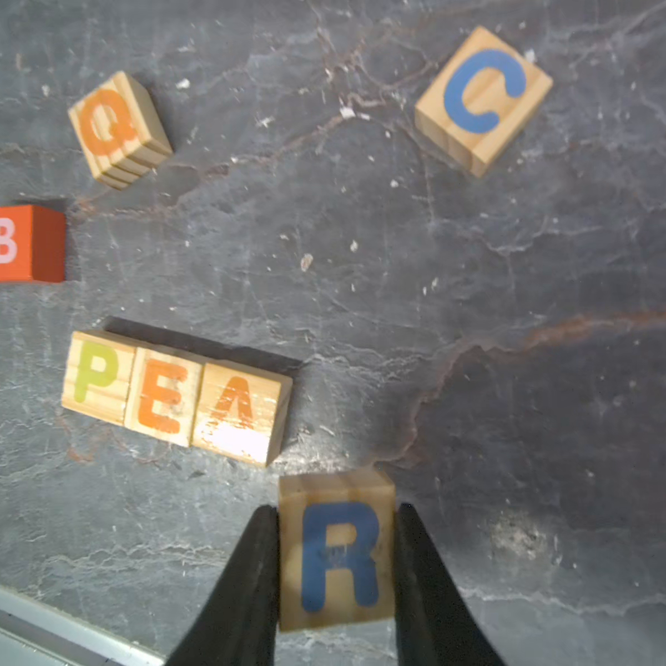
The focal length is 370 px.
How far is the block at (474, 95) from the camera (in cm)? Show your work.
Physical span ≈ 3.1 cm
Opposite edges: (442, 70), (519, 131)
Span in pixels = sqrt((519 - 442)^2 + (131 - 70)^2) = 98 px
Depth = focal length * physical span / span in pixels = 370 * 3.1 / 98 = 11.7 cm
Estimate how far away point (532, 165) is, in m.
0.129
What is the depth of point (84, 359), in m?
0.148
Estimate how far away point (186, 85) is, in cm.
15.7
